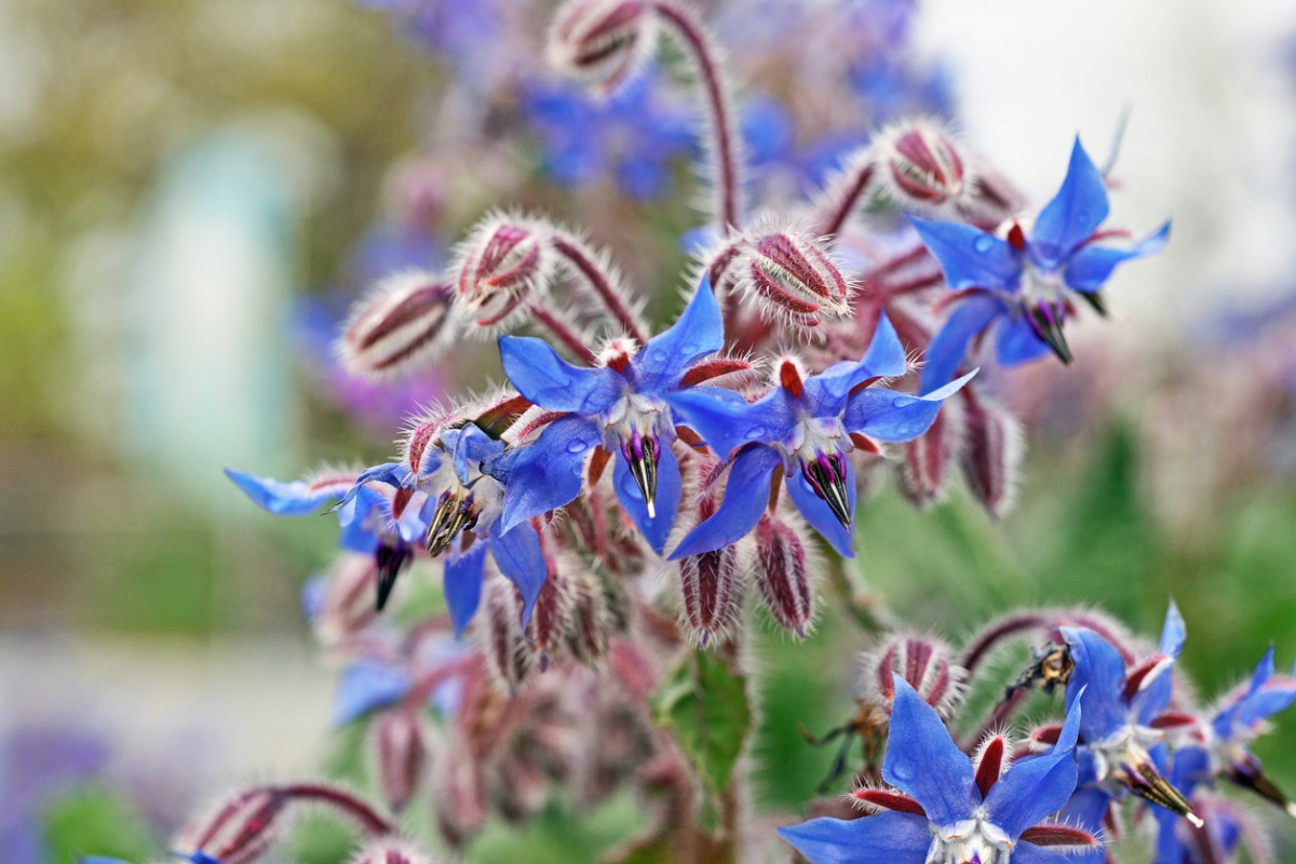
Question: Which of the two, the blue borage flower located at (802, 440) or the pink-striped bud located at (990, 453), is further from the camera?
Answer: The pink-striped bud.

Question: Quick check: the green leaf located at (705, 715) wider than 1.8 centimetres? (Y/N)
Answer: N.

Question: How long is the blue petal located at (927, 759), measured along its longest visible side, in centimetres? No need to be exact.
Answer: About 1 centimetre.

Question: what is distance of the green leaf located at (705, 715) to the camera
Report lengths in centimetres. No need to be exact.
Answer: About 15 centimetres.

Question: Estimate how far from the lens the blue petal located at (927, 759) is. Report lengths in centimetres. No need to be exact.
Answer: About 13 centimetres.

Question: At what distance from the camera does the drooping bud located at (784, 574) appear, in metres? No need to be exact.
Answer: About 0.14 metres.

